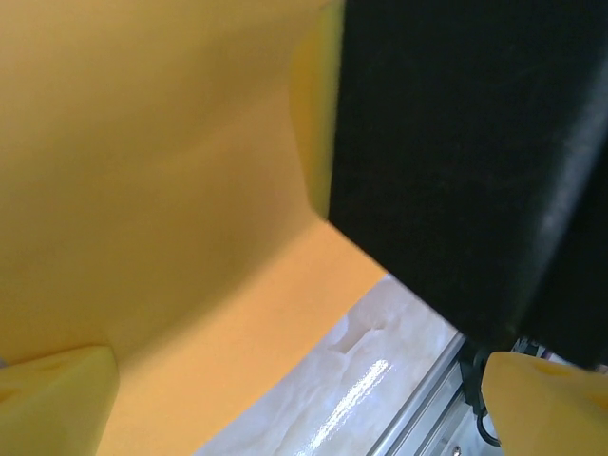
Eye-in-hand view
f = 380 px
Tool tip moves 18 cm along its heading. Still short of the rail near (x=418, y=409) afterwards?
No
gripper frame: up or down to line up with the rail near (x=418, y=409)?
Down
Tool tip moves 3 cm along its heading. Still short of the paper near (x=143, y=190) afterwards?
No
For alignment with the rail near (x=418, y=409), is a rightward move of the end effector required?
Yes
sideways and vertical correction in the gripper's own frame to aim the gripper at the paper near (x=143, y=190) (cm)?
4.0 cm to the left, then 4.0 cm up
